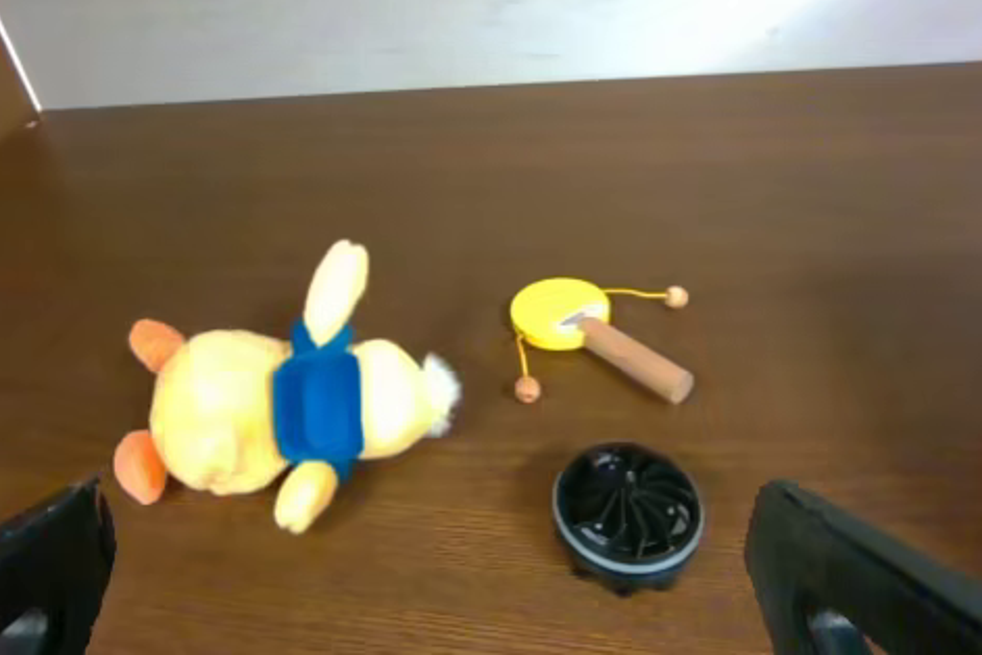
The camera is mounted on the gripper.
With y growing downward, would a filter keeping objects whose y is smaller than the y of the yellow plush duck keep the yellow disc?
yes
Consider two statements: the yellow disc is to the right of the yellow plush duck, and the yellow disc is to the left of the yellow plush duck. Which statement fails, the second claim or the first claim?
the second claim
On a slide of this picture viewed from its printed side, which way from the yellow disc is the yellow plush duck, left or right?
left
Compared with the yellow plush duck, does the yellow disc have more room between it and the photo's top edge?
no
